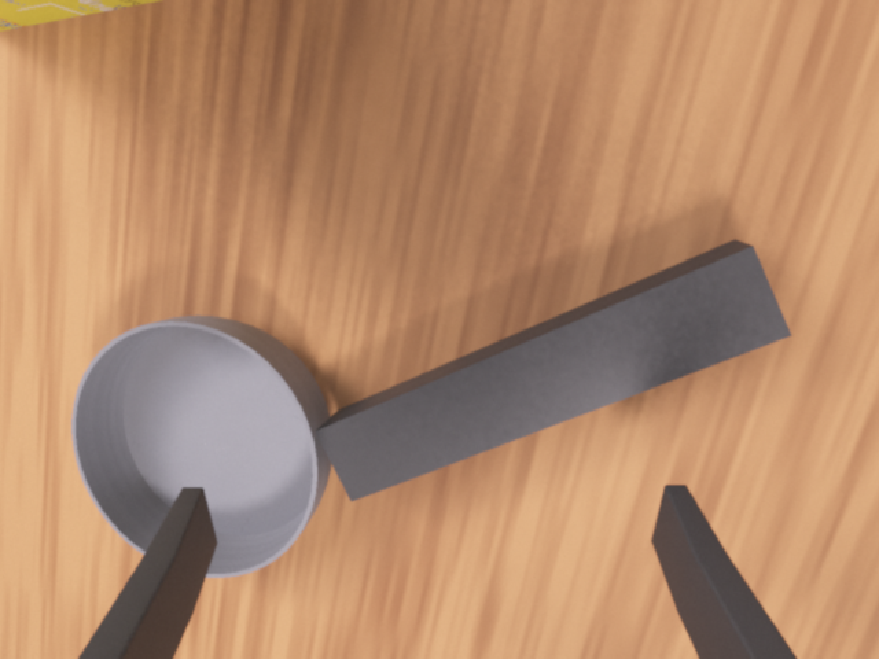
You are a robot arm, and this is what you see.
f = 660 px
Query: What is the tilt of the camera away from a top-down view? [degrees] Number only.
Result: 17
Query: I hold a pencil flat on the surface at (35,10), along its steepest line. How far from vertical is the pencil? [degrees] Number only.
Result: 0
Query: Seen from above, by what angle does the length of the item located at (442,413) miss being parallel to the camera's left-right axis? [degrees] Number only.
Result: 26
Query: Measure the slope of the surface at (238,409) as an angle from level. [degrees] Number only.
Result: 0
